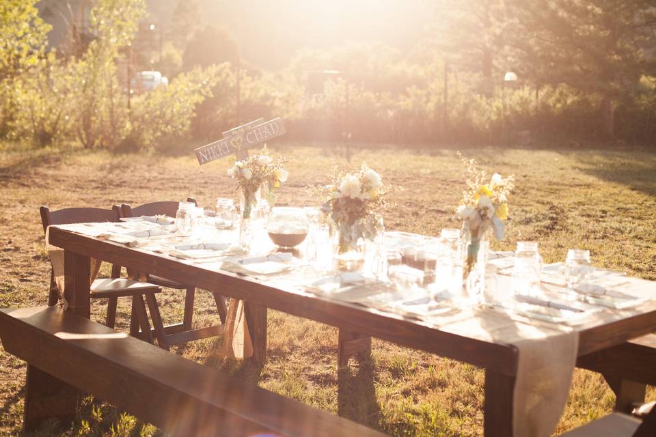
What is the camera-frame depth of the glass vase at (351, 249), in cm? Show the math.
Edges: (352, 231), (352, 271)
Physical size parallel to the image plane ≈ 16.8 cm
Size in the image = 271 - 231 = 40 px
Focal length ≈ 710 px
Distance = focal length × physical size / size in the image = 710 × 16.8 / 40 = 298.2 cm
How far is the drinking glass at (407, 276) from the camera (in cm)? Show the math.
Edges: (388, 270), (423, 282)
Physical size parallel to the image plane ≈ 14.5 cm
Size in the image = √((423 - 388)² + (282 - 270)²) = 37 px
Distance = focal length × physical size / size in the image = 710 × 14.5 / 37 = 278.2 cm
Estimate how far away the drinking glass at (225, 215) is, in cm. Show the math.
Edges: (225, 198), (225, 229)
Physical size parallel to the image plane ≈ 18.0 cm
Size in the image = 229 - 198 = 31 px
Distance = focal length × physical size / size in the image = 710 × 18.0 / 31 = 412.3 cm
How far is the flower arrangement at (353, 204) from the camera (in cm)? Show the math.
Edges: (345, 173), (371, 238)
Physical size parallel to the image plane ≈ 29.1 cm
Size in the image = √((371 - 345)² + (238 - 173)²) = 70 px
Distance = focal length × physical size / size in the image = 710 × 29.1 / 70 = 295.2 cm
